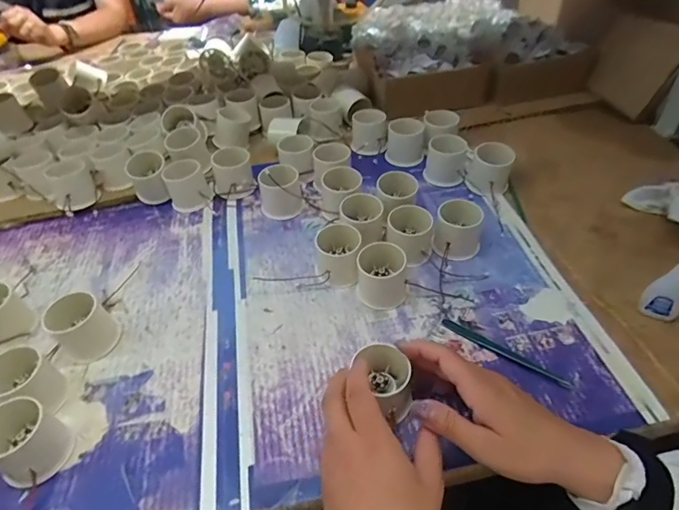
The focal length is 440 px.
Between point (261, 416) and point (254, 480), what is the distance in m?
0.054

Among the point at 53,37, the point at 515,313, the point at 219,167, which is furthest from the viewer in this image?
the point at 53,37

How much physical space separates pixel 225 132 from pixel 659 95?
677 mm

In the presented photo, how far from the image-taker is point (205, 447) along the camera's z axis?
1.245ft

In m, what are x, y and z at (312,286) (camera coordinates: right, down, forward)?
(-0.031, 0.036, 0.502)

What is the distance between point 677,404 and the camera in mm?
384

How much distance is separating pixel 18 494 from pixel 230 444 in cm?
17.4

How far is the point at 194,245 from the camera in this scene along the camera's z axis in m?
0.552

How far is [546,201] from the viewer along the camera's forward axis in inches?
24.60

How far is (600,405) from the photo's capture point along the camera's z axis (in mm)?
387

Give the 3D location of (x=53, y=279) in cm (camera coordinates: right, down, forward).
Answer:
(-34.4, 3.0, 53.3)

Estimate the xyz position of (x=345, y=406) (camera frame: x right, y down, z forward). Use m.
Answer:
(0.004, 0.110, 0.323)

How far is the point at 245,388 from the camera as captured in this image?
41.8cm

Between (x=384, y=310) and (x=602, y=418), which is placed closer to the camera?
(x=602, y=418)

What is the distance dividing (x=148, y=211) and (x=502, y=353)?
485 mm

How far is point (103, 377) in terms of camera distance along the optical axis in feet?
1.424

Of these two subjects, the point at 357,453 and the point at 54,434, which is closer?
the point at 357,453

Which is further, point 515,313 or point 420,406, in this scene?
point 515,313

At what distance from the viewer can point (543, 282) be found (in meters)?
0.491

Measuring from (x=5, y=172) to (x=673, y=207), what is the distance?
0.852 metres

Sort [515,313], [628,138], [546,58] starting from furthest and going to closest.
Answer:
[546,58] > [628,138] > [515,313]

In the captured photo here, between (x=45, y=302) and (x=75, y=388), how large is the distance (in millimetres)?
135

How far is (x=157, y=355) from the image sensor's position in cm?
44.9
